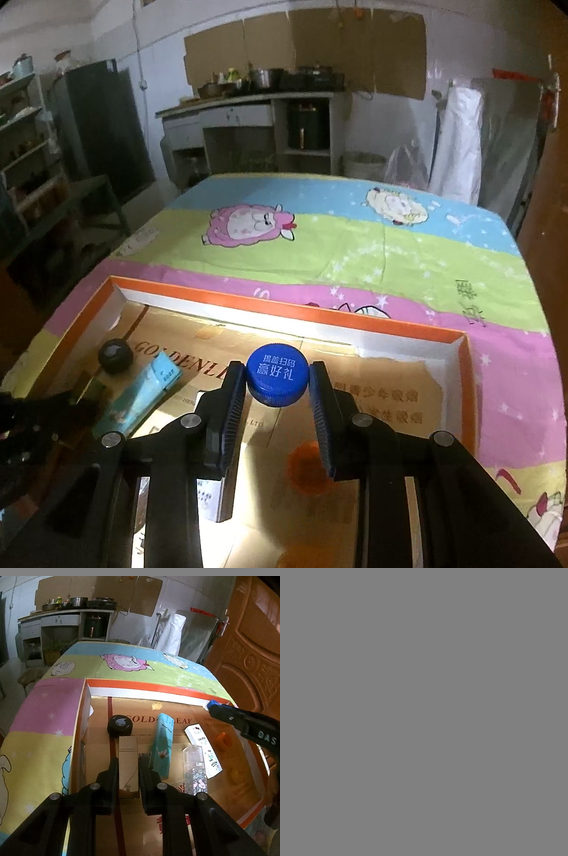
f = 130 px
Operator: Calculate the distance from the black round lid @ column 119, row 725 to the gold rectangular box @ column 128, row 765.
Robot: Close to 5.0 centimeters.
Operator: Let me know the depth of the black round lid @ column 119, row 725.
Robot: The depth is 14.7 centimeters.
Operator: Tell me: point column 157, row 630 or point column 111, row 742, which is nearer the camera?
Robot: Point column 111, row 742 is nearer.
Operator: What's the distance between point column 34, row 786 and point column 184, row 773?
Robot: Around 16.5 centimeters.
